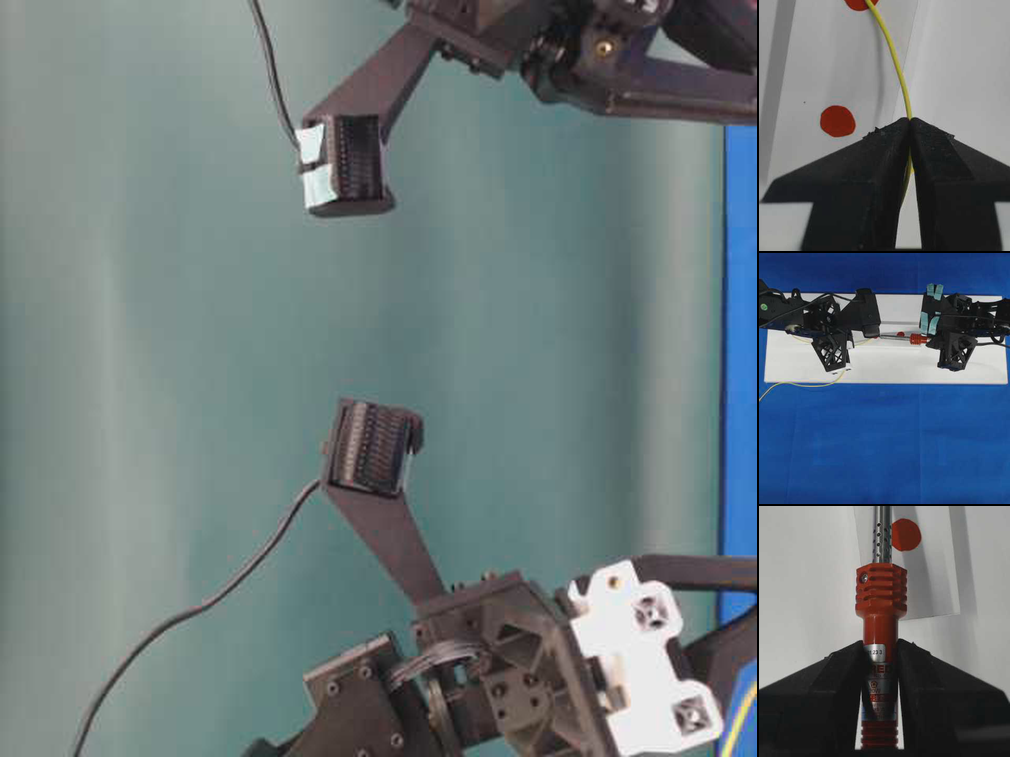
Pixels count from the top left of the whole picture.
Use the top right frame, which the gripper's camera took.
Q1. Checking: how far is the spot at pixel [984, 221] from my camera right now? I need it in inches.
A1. Approximately 2.6 in.

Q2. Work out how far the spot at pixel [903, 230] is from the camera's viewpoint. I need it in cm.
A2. Approximately 22.3 cm.

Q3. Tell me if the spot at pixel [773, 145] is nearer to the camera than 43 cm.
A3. Yep.

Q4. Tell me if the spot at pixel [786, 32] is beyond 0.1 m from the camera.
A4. Yep.

